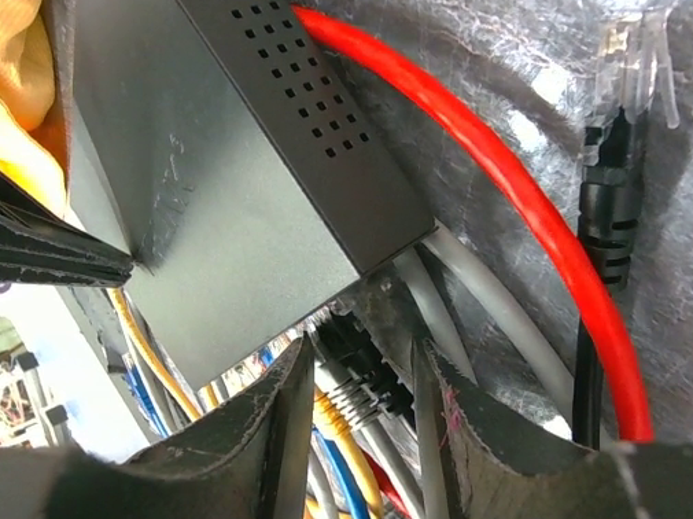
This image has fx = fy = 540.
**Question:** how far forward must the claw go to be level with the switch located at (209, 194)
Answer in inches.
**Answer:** 0.9 inches.

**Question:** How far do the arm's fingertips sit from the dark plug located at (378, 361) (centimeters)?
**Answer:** 0.9 centimeters.

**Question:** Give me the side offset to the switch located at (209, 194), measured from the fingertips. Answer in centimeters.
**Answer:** 3.8 centimeters to the left.

